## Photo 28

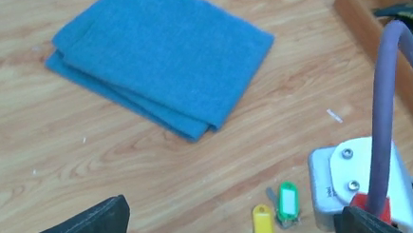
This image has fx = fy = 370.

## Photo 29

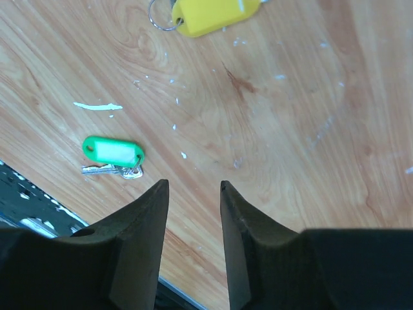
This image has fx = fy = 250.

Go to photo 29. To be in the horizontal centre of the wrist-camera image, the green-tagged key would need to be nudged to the right.
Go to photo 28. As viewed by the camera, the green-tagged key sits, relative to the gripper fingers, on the right.
